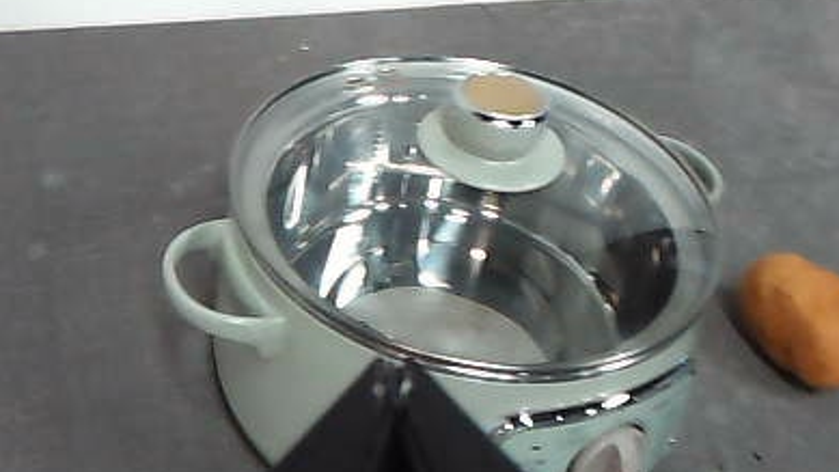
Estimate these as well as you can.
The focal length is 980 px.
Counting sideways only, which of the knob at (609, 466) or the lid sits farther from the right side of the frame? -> the lid
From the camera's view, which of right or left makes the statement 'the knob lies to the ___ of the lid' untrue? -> left
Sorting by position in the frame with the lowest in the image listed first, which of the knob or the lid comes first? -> the knob
